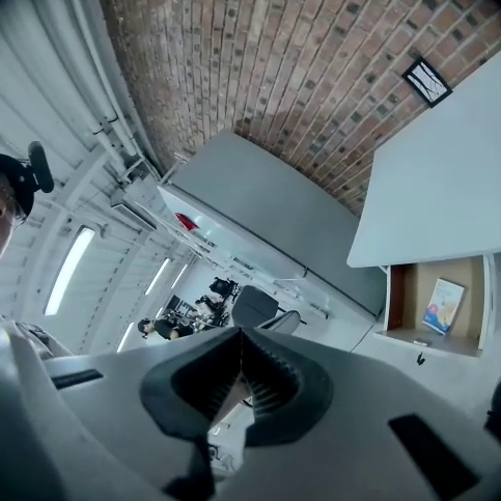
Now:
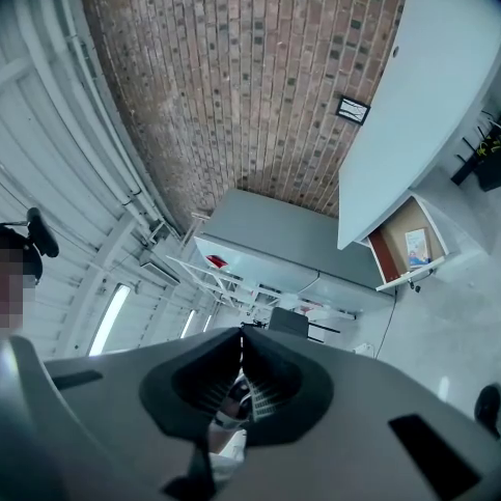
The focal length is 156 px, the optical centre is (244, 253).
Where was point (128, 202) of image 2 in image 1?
[99, 131]
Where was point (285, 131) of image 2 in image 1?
[322, 70]
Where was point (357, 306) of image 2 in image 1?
[332, 308]
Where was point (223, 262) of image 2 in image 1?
[194, 226]
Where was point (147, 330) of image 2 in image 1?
[116, 273]
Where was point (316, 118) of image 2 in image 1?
[373, 70]
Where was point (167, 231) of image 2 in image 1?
[146, 170]
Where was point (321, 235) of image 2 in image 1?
[322, 224]
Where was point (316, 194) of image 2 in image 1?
[334, 170]
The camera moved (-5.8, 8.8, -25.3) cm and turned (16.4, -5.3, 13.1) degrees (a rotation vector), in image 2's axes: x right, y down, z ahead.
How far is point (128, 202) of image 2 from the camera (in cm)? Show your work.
In image 1: (99, 131)
Lens distortion: too large to triangulate
Depth ~ 136.2 cm
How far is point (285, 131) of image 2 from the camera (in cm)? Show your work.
In image 1: (322, 70)
Lens distortion: too large to triangulate
Depth ~ 76.9 cm
